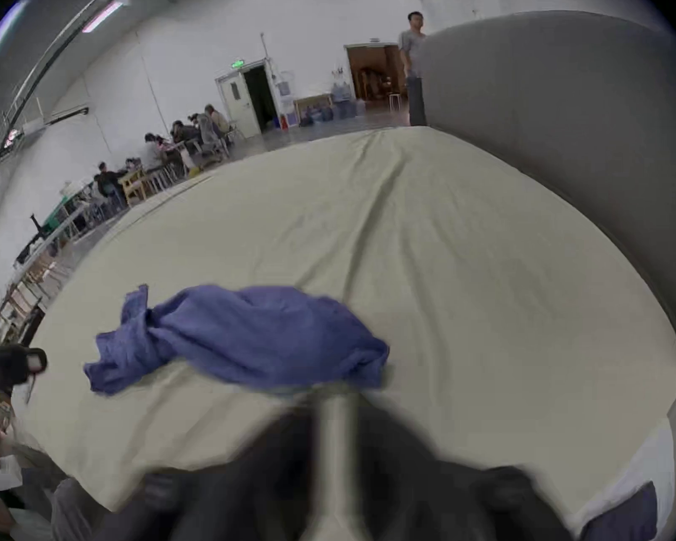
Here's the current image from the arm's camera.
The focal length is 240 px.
Depth to the point at (328, 219), please.
A) 28.7 cm
B) 46.5 cm
C) 75.6 cm

B)

What distance separates the point at (355, 115) from the point at (428, 221)?
A) 604.3 cm
B) 396.6 cm

A)

What depth does the camera see the point at (463, 155) at?
A) 102.3 cm
B) 66.9 cm
C) 28.6 cm
D) 43.8 cm

B)

Please report how much more distance separates the camera from the point at (355, 115) than from the point at (458, 133).
A) 431.4 cm
B) 120.2 cm
C) 227.7 cm
D) 817.5 cm

A)

Please compute the straight-line distance between the point at (217, 443) and the point at (458, 133).
A) 118.2 cm
B) 256.1 cm

A)

Give the range difference of the point at (428, 221) relative to the point at (501, 296).
A) 7.8 cm
B) 4.1 cm
C) 14.6 cm

C)

The point at (328, 219) to the point at (501, 296), how far?
A) 16.6 cm
B) 136.5 cm
C) 67.6 cm
D) 33.5 cm

D)

Along the viewing direction, how far away is the point at (217, 443)?
A) 12.4 cm
B) 26.9 cm
C) 8.4 cm
D) 18.3 cm

D)

